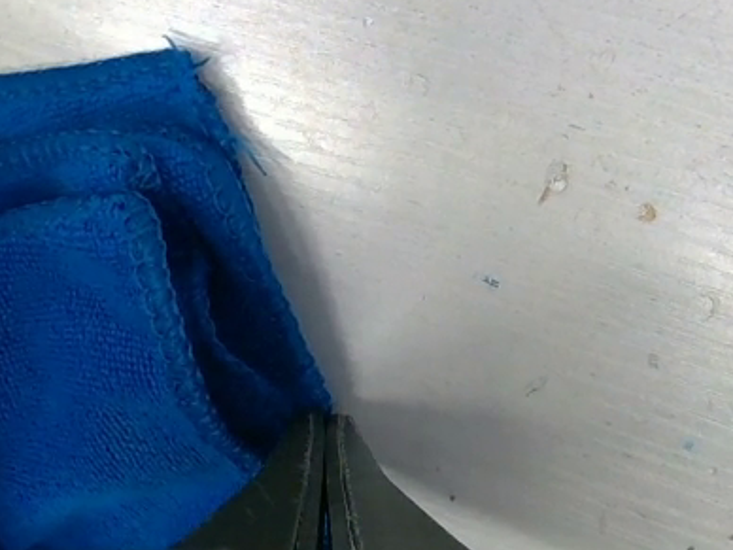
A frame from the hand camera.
closest to lens, the spot at [365, 465] or the spot at [288, 409]: the spot at [365, 465]
distance from the spot at [272, 460] to the spot at [288, 409]: 26mm
true distance the spot at [365, 465] to the spot at [637, 197]: 59mm
sensor-to-spot at [2, 458] distance: 135mm
